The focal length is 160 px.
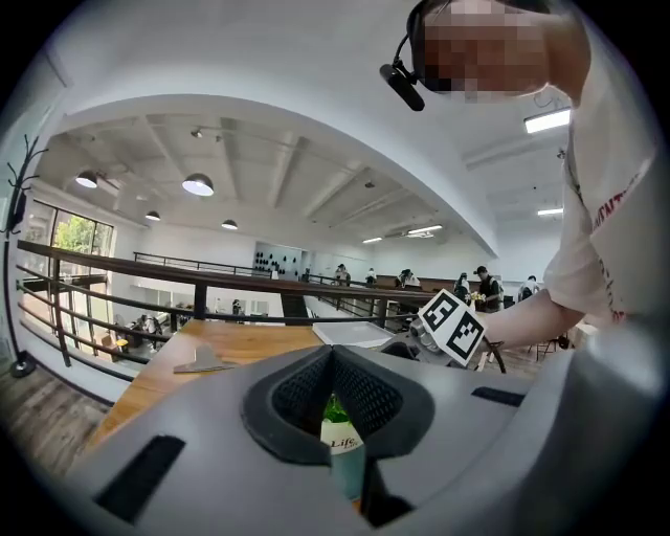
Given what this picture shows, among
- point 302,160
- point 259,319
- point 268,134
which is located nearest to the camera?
point 259,319

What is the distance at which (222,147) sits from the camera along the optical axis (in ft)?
8.188

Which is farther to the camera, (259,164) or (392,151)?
(259,164)

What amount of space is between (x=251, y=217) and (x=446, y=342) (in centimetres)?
600.9

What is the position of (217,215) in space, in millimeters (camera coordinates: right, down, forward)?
(-3924, -1838, 4513)

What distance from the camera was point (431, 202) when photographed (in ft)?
5.528

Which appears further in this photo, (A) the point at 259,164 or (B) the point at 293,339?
(A) the point at 259,164

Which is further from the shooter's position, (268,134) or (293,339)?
(268,134)

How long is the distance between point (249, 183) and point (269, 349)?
522.6cm

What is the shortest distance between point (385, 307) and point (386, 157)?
127.0cm

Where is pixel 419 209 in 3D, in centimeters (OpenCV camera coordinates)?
(257.9, -177.9, 423.0)

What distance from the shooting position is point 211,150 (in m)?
2.534

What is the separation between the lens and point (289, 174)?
3748 mm

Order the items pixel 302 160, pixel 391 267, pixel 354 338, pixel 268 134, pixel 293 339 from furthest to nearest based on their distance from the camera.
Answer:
pixel 391 267
pixel 302 160
pixel 268 134
pixel 354 338
pixel 293 339

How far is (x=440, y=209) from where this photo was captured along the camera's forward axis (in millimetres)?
1808

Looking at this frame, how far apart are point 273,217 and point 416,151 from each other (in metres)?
5.025

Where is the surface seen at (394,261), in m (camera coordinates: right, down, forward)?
(2.261, -0.297, 5.627)

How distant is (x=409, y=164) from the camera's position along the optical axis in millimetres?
1300

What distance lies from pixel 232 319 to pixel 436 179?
234.6 cm

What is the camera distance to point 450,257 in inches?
171.82

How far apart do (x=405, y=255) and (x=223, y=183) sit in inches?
254.61

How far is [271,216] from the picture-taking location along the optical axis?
5.314m

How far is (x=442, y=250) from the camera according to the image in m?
4.582
